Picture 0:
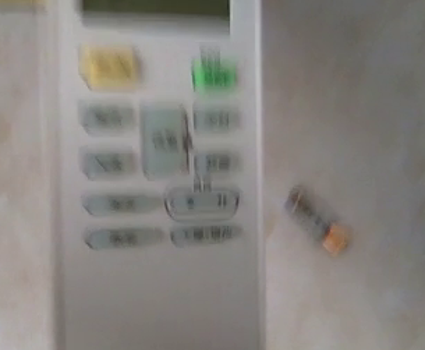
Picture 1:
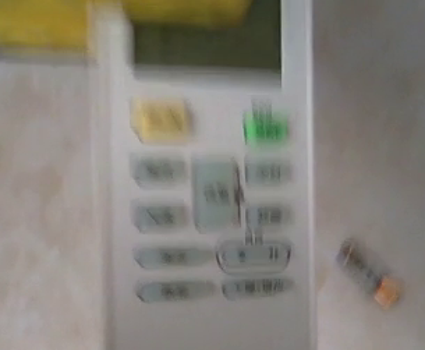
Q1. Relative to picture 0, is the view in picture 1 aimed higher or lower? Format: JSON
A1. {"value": "higher"}

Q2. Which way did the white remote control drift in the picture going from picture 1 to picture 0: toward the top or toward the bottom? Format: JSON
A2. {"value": "toward the top"}

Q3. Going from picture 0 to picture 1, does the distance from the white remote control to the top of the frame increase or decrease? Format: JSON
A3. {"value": "increase"}

